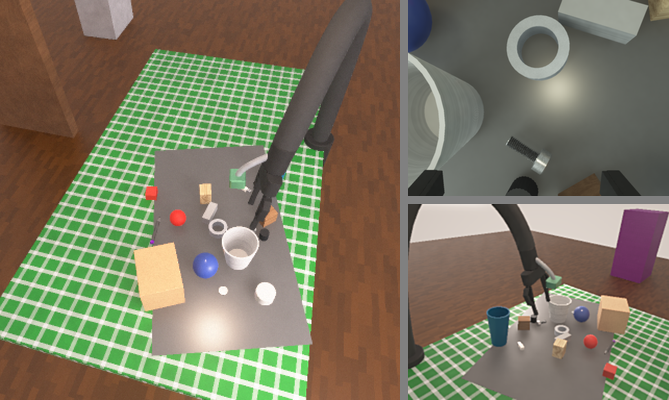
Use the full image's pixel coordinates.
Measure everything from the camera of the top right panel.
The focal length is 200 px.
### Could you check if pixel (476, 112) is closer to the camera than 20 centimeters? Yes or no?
yes

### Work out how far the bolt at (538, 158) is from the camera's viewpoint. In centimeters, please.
about 15.7 centimeters

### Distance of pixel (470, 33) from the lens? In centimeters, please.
about 18.2 centimeters

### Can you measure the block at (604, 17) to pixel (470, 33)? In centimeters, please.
about 11.4 centimeters

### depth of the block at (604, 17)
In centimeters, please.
about 14.5 centimeters

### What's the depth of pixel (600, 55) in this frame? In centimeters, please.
about 17.0 centimeters

